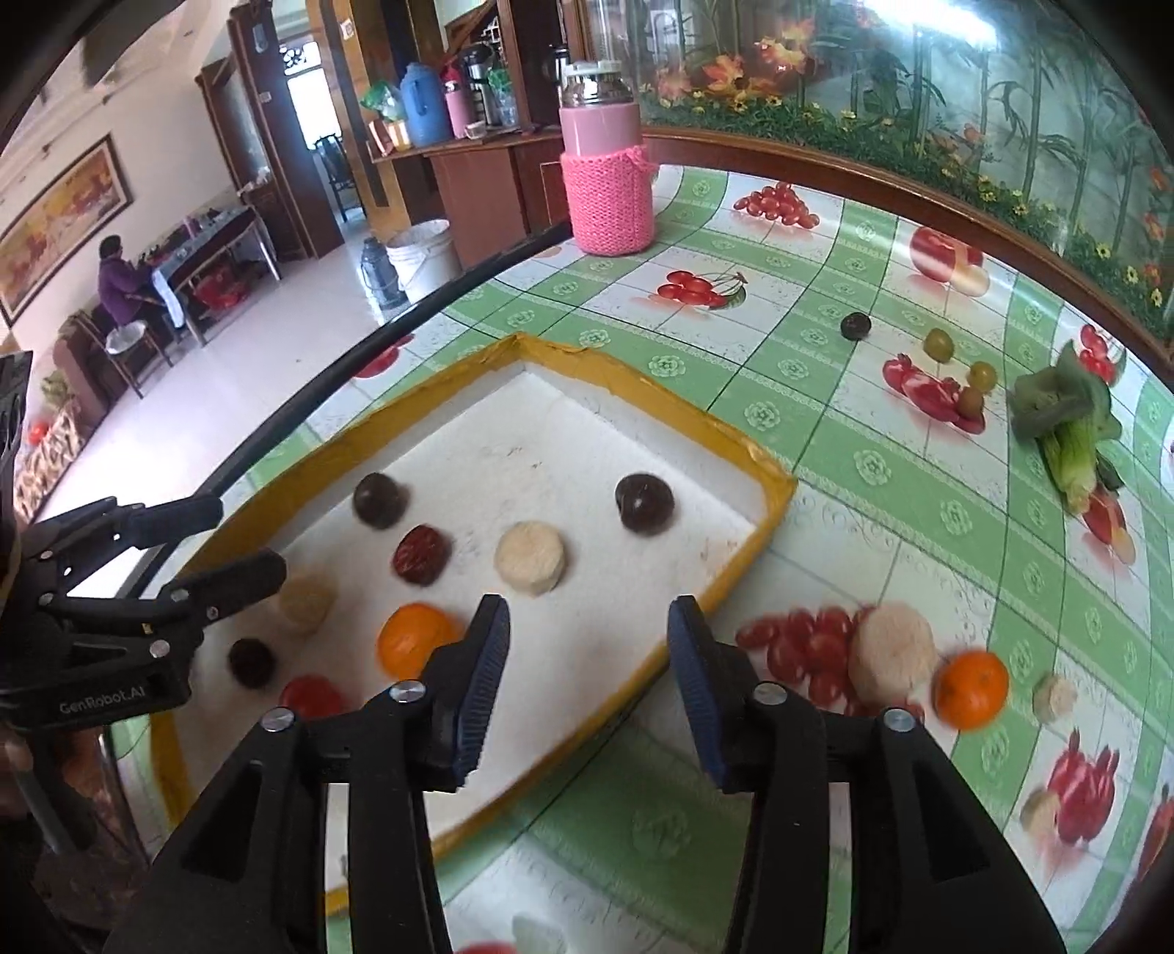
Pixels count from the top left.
Input: To grasp the pale round slice, what opening width is needed, in meters?
Output: 0.031 m.
Input: Would you say the pink knit-covered jar or the pale round slice is farther from the camera?
Output: The pink knit-covered jar.
Input: How far apart, point to point, are the pale round slice seen at [530, 557] and the pink knit-covered jar seen at [607, 177], in meters?
Output: 0.312 m.
